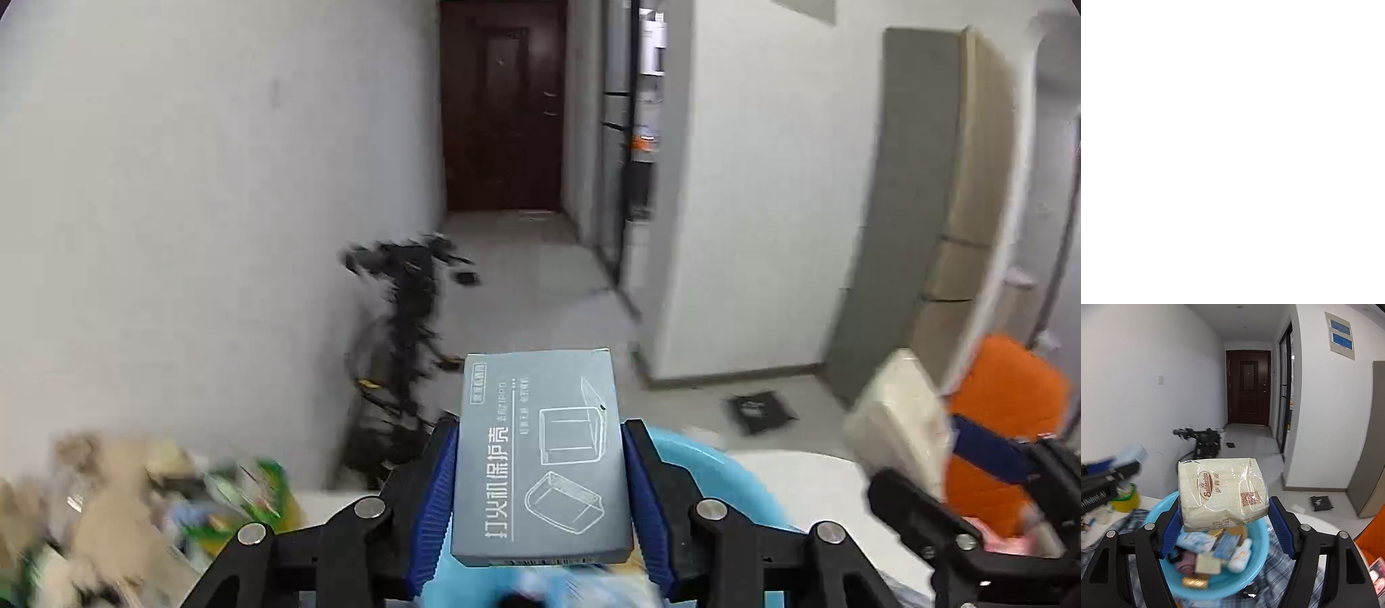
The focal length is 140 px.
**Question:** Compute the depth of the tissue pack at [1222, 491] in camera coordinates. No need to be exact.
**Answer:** 11 centimetres

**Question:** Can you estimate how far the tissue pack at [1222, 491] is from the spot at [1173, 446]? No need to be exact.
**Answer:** 149 centimetres

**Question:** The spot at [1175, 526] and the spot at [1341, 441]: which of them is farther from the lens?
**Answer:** the spot at [1341, 441]

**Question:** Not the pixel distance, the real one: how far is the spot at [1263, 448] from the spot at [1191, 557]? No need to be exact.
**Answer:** 256 centimetres

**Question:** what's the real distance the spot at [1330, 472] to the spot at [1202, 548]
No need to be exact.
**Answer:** 172 centimetres

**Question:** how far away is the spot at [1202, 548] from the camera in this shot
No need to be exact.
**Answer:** 28 centimetres

